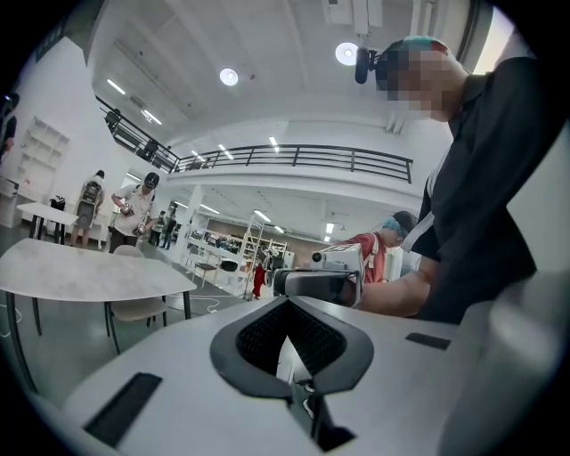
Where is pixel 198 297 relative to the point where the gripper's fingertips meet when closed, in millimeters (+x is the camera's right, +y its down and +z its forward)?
(-1511, 1113, 1825)

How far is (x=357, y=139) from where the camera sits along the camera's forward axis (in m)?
2.908

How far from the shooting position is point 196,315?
1431 mm

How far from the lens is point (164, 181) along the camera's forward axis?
4.252 meters

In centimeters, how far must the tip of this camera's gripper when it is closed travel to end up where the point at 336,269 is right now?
12.8

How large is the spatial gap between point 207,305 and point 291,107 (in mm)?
5472

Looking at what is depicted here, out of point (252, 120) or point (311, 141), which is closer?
point (311, 141)

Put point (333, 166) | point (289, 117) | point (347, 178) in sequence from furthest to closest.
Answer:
point (289, 117) → point (333, 166) → point (347, 178)

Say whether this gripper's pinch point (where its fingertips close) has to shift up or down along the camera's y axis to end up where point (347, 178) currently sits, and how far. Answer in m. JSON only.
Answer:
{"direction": "up", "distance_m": 1.049}

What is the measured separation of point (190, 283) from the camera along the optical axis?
0.845 metres

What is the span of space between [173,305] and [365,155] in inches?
187.23

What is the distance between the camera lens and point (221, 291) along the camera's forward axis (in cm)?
244.4

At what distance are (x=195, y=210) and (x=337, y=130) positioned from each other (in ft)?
15.450

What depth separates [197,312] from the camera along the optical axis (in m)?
1.517

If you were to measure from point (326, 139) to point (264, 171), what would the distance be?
194.4 centimetres

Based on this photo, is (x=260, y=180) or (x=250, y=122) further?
(x=250, y=122)

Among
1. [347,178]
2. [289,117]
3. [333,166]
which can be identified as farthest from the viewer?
[289,117]

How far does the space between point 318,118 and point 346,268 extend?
4.855m

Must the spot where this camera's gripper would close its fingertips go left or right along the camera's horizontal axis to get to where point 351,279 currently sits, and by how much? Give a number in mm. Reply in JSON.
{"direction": "right", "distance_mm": 95}

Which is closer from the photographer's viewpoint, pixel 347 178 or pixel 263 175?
pixel 347 178

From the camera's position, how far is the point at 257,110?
3698 mm

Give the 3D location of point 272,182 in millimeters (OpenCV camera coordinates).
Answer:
(-282, -1065, 2916)

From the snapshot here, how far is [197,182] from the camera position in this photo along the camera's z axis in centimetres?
368.9

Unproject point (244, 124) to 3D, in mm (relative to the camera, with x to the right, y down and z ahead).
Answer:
(-1577, -4052, 4277)

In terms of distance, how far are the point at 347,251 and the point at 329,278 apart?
0.265ft

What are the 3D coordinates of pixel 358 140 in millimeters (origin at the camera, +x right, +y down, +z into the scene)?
(1911, -2343, 2893)

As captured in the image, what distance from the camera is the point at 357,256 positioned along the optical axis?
0.211 meters
